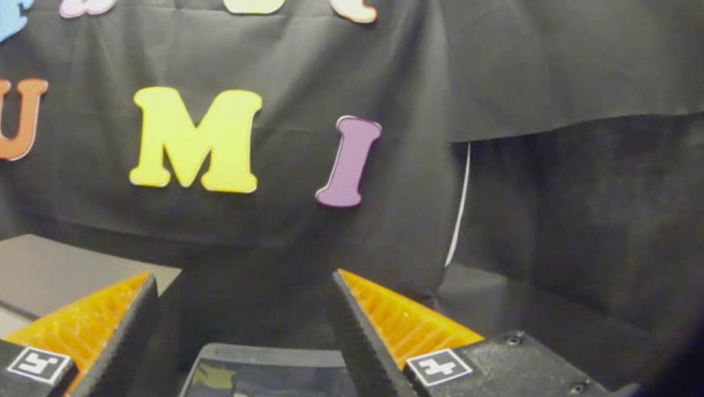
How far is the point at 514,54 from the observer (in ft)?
2.309

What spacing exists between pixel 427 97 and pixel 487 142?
0.239m

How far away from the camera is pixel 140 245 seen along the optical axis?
33.86 inches

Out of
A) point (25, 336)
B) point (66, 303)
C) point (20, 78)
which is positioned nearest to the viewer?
point (25, 336)

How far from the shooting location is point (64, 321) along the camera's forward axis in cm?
8.0

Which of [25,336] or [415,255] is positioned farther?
[415,255]

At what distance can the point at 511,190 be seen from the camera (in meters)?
0.837

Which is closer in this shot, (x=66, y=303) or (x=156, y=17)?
(x=66, y=303)

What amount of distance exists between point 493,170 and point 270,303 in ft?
2.553

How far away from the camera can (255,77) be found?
0.856m

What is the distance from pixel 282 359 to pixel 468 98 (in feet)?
2.846

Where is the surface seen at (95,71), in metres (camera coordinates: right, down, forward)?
(-0.711, -0.401, 0.713)

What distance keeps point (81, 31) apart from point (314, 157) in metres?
0.847

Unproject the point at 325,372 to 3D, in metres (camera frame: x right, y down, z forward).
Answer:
(-0.023, 0.419, 0.635)

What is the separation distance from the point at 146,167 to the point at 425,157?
79.1cm

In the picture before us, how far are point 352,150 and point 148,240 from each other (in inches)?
25.93

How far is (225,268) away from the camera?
37.13 inches

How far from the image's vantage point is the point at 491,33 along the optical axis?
77.1cm

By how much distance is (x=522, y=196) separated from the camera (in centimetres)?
80.3

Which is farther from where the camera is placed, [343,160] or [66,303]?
[343,160]

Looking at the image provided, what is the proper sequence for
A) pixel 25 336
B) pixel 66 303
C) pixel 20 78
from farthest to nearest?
pixel 20 78, pixel 66 303, pixel 25 336

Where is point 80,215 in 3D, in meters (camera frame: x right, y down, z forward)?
(-0.776, 0.092, 0.787)

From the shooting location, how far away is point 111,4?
682mm
